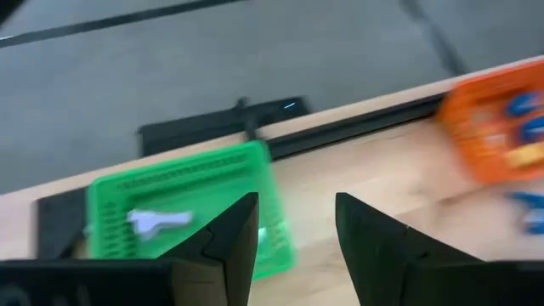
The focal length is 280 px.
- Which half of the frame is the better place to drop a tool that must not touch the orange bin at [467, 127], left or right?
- left
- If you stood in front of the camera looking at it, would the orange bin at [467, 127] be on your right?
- no
